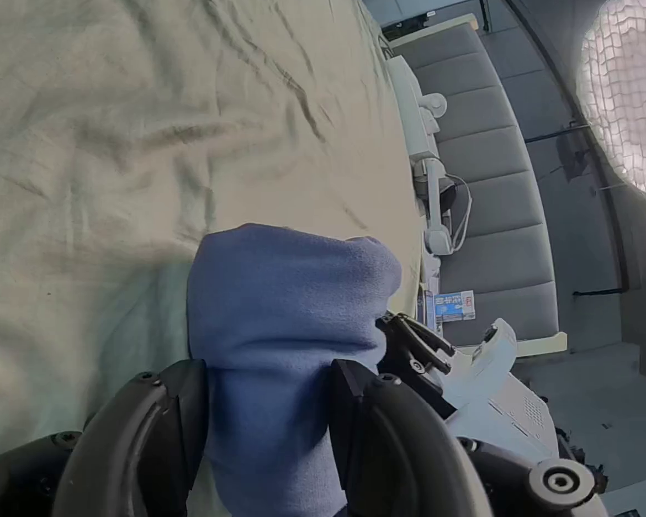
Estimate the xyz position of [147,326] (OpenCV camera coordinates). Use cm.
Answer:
(-7.3, 3.1, 11.8)

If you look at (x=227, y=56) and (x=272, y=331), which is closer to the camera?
(x=272, y=331)

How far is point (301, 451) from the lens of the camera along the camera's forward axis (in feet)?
0.346

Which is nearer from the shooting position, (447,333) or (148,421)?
(148,421)

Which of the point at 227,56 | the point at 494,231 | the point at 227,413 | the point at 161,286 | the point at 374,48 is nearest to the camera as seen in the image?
the point at 227,413

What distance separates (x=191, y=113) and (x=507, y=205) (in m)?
0.916

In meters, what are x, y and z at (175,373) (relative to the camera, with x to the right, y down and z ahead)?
(-0.049, 0.041, 0.096)

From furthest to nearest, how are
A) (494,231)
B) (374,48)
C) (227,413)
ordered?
(494,231) > (374,48) > (227,413)

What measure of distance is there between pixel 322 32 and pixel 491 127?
72.0 cm

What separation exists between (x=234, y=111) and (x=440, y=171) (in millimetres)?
709

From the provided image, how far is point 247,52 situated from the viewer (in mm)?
205

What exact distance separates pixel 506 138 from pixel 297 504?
1044 mm

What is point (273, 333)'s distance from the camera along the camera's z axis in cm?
11.1

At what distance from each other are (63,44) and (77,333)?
0.410ft

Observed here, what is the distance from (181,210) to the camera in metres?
0.142

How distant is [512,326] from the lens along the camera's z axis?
0.779m

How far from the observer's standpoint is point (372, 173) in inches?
17.80

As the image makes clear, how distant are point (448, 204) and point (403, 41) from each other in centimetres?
71.7

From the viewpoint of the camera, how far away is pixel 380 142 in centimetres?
53.8

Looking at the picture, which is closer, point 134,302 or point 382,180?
point 134,302

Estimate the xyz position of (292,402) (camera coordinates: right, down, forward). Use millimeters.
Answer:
(-10, 53, 107)

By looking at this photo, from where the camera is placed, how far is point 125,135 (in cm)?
11.4

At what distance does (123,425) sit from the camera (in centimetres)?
6.1
